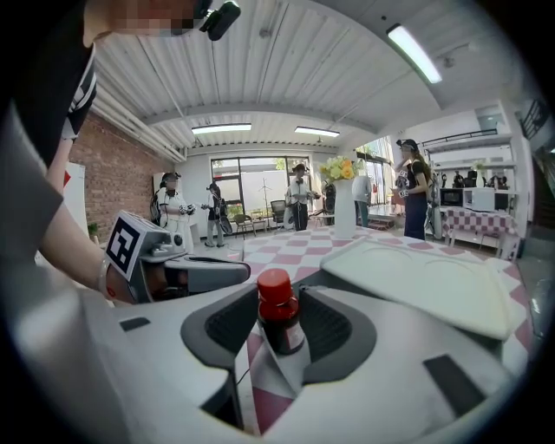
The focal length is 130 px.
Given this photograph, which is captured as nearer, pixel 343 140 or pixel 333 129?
pixel 333 129

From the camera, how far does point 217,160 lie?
394.8 cm

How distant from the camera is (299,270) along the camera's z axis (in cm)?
31.5

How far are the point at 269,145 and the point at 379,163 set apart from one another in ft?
17.747

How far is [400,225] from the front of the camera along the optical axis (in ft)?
9.296

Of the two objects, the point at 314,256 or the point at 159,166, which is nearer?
the point at 314,256

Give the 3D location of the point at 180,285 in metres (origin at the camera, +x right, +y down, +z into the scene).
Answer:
(-0.118, 0.081, 0.128)

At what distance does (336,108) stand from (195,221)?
15.961ft

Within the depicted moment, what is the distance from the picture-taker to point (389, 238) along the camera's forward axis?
16.52 inches

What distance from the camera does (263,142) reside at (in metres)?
3.918

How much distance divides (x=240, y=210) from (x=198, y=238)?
1.675 m

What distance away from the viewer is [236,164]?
412.2 cm

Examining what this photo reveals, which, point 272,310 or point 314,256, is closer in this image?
point 272,310

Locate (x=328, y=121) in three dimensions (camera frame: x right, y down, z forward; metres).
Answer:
(1.146, -2.225, 2.475)

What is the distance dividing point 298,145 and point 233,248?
3.898m

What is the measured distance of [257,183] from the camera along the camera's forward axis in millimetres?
4355

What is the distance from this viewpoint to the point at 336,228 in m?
0.528

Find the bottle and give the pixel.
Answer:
(279, 320)
